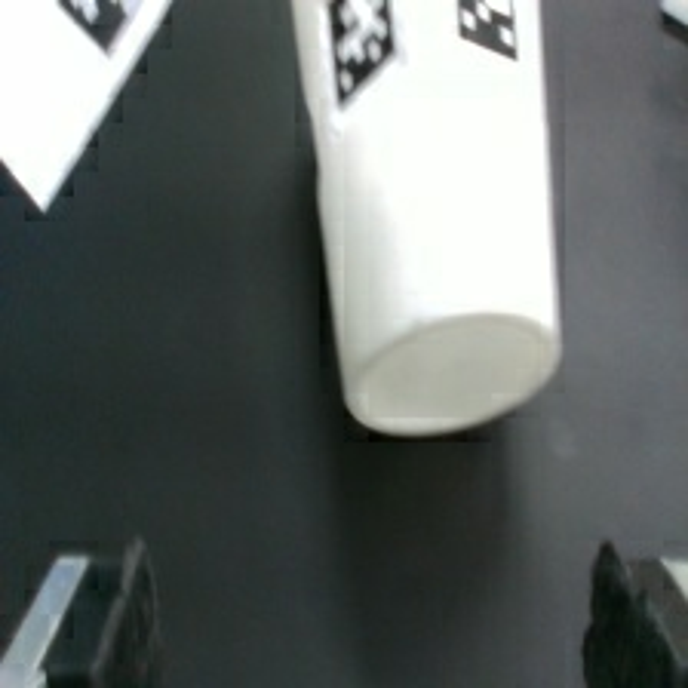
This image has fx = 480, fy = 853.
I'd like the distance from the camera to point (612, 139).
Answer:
It's roughly 193 millimetres from the lens.
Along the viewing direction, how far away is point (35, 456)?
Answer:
Around 185 millimetres.
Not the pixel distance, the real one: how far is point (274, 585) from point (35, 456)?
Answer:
They're about 100 millimetres apart.
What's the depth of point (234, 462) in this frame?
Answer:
Around 174 millimetres.
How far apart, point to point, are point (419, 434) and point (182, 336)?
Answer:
About 96 millimetres apart.
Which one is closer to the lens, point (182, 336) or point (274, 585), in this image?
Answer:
Point (274, 585) is in front.
